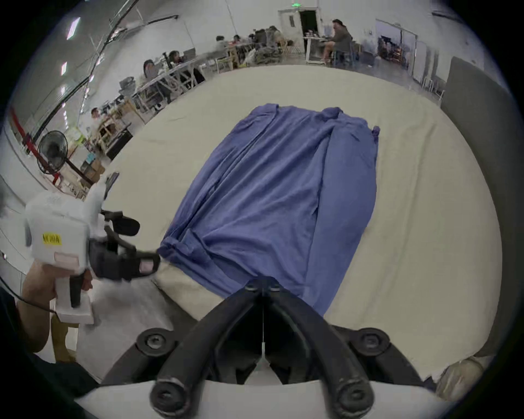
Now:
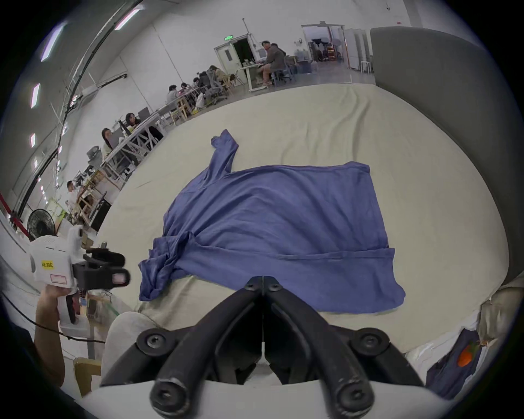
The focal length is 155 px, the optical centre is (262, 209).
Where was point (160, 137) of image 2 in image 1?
[200, 80]
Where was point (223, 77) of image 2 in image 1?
[281, 40]
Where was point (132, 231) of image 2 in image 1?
[150, 166]
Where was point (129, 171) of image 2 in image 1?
[160, 107]
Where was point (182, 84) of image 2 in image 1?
[236, 36]
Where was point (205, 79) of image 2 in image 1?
[262, 37]
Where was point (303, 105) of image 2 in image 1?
[372, 95]
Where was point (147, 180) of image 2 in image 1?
[180, 116]
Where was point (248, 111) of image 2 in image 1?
[311, 79]
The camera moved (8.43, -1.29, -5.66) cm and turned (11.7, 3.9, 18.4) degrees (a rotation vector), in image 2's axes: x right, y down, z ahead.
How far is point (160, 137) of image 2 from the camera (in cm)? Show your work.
Match in image 1: (200, 80)
Lens distortion: too large to triangulate
Estimated depth ≈ 251.5 cm
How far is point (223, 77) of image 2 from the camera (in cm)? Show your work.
Match in image 1: (281, 40)
Lens distortion: too large to triangulate
Estimated depth ≈ 381.2 cm
